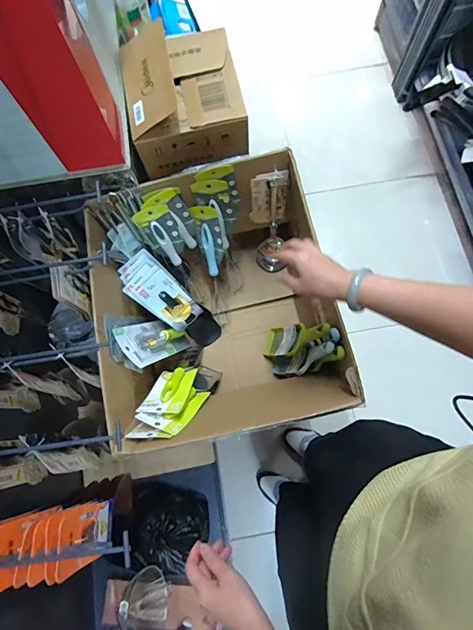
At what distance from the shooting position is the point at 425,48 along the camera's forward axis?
4.519 ft

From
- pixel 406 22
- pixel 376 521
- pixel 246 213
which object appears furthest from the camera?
pixel 406 22

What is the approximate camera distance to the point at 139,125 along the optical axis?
66.8 cm

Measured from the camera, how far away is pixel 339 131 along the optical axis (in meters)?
1.616

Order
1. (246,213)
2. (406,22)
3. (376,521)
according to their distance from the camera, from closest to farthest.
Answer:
(376,521)
(246,213)
(406,22)

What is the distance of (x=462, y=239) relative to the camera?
1.379m

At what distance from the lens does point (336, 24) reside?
1712 mm

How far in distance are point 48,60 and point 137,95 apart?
0.764 feet

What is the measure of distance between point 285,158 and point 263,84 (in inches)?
46.99

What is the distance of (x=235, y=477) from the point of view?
3.980ft

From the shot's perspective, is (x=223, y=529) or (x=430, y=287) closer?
(x=430, y=287)

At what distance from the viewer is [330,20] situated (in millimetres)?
1723

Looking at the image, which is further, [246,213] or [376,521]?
[246,213]

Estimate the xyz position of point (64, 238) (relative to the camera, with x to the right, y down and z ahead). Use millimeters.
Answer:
(-316, -141, 679)

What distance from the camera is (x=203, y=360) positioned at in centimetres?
87.8

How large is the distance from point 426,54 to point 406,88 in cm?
13.0

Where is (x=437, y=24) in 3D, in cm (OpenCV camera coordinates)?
(70.6, -102.1, 130.0)

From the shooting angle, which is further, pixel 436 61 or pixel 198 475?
pixel 436 61

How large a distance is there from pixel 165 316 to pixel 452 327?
558mm

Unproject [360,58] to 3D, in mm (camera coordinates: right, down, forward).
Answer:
(563, -1170, 1684)

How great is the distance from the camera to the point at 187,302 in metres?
0.816

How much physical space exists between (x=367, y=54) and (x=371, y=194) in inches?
28.59

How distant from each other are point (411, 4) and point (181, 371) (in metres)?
1.694
